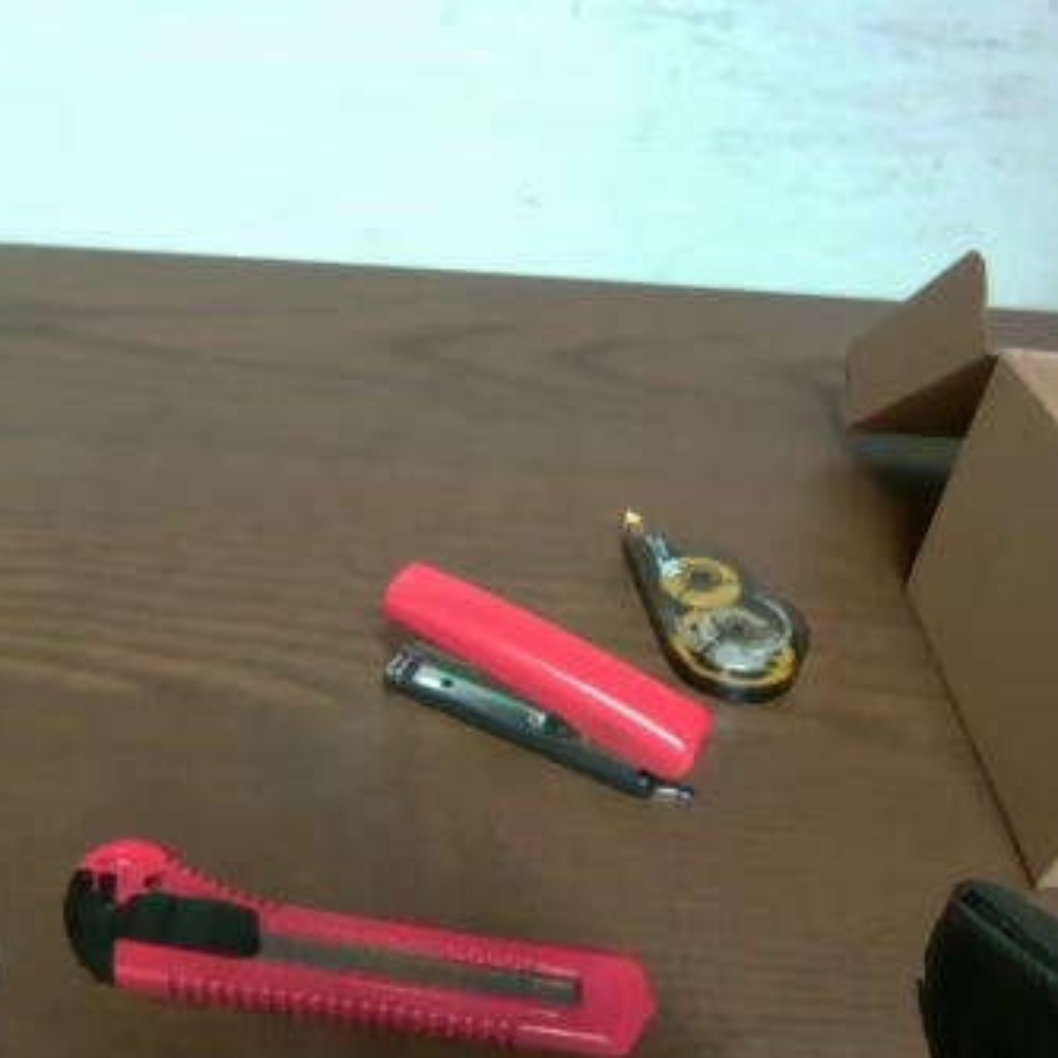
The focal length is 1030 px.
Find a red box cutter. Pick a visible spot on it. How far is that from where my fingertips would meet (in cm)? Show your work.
Where the fingertips would meet: pixel (438, 937), depth: about 9.5 cm
Red box cutter: pixel (175, 936), depth: about 24.7 cm
Ahead = object depth - fingertip depth = 24.7 - 9.5 = 15.2 cm
Right of the fingertips: about -6.5 cm
Down from the fingertips: about 5.4 cm
Distance = sqrt(ahead^2 + right^2 + down^2) = sqrt(15.2^2 + (-6.5)^2 + 5.4^2) = 17.4 cm
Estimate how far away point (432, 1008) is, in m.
0.24
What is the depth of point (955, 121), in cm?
53.7
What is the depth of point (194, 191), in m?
0.57
